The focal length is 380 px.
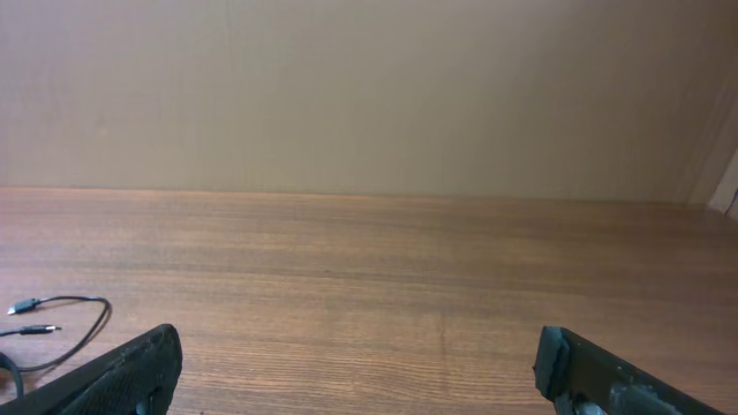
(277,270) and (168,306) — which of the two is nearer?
(168,306)

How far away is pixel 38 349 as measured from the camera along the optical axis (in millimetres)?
327

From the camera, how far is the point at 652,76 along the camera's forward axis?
537 millimetres

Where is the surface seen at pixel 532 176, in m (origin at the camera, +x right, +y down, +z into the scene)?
(0.275, -0.049, 0.613)

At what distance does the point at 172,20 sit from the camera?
532 mm

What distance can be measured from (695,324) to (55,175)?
929 millimetres

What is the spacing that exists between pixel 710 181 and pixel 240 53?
2.517ft

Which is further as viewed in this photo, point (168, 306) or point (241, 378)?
point (168, 306)

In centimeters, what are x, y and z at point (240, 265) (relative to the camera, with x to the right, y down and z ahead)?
(-14.9, 7.0, 44.5)

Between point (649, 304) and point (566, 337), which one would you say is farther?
point (649, 304)

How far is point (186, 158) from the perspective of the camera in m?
0.626

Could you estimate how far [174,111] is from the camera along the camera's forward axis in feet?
1.941

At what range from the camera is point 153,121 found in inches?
23.61

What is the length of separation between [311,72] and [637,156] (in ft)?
1.727

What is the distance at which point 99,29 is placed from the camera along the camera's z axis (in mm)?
542

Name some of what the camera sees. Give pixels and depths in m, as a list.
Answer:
- plain wall (369, 93): 0.567 m

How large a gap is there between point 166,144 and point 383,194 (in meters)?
0.370

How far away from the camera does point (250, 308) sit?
0.378 m
